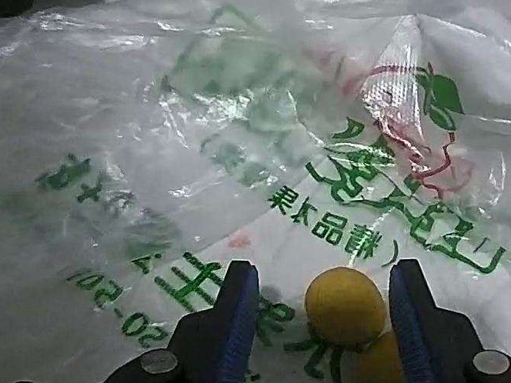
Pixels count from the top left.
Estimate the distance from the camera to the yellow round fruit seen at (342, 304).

0.135 m, roughly.

